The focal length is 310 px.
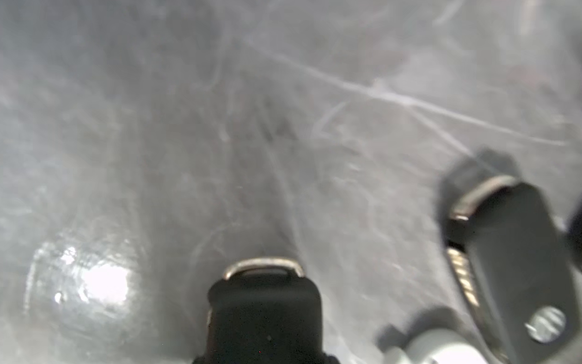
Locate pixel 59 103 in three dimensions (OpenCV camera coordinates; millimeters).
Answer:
(-59, -19, 76)

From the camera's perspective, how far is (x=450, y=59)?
102 millimetres

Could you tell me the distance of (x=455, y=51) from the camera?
102 millimetres

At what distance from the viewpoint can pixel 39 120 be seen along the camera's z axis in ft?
0.247

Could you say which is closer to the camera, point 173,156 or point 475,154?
point 173,156

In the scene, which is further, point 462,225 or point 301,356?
point 462,225

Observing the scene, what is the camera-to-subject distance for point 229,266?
0.310 ft

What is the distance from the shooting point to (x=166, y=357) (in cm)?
9.4

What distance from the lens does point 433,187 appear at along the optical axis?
10.9 cm

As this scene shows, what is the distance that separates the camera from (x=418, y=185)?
107 millimetres

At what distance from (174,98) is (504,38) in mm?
104

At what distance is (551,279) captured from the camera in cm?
10.9

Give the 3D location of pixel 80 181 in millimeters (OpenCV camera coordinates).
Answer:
(-57, 0, 80)

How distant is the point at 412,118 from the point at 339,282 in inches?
2.20

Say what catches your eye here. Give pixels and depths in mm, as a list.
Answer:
- black car key [263,330]: 76 mm

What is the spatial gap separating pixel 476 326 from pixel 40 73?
0.162 meters

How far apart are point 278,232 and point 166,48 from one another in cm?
5.8
